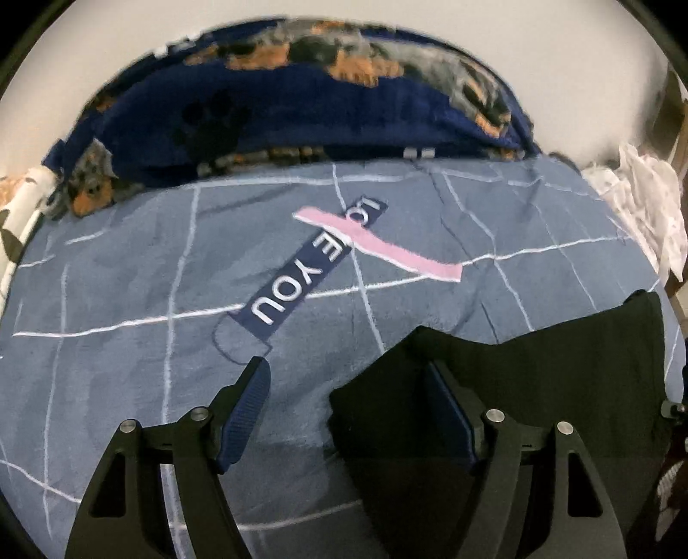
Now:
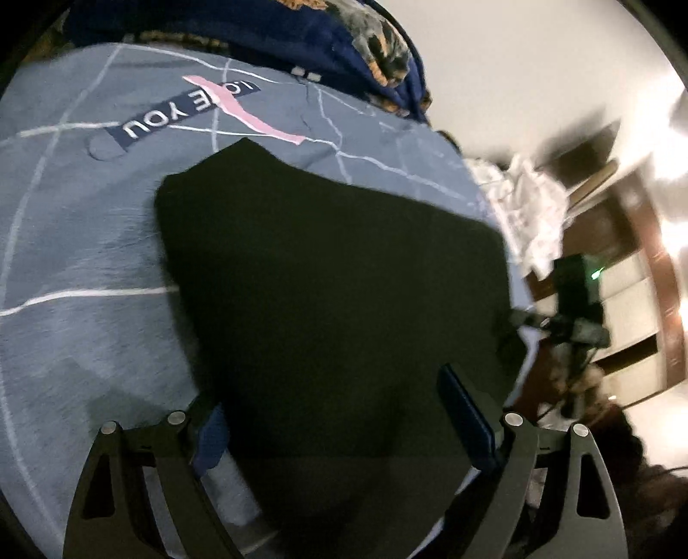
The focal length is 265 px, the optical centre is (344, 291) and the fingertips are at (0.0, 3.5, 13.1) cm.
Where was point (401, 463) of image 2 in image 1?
out of view
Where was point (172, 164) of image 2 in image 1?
[333, 357]
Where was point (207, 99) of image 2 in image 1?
[337, 242]
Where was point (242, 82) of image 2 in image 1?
[365, 202]
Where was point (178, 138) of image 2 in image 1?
[324, 313]
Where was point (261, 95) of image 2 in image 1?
[391, 212]
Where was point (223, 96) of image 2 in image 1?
[353, 232]
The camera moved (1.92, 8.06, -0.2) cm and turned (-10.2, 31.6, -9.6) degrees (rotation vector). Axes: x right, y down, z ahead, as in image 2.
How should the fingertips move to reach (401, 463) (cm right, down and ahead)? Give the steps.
Match in image 1: out of view, so can't triangulate
Estimated depth ≈ 12.7 cm
Right of the camera ≈ 3.3 cm
Down from the camera ≈ 9.9 cm
Offset = (right, down, depth) − fingertips = (3.3, 9.9, 12.7) − (0.0, 3.5, 13.1) = (3.3, 6.4, -0.4) cm
Between the fingers? no
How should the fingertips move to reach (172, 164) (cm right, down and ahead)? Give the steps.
Match in image 1: (333, 357)
Lens distortion: too large to triangulate
Estimated depth ≈ 12.3 cm
Right of the camera ≈ -10.5 cm
Down from the camera ≈ -7.8 cm
Offset = (right, down, depth) − fingertips = (-10.5, -7.8, 12.3) − (0.0, 3.5, 13.1) = (-10.5, -11.3, -0.8) cm
Between the fingers? no
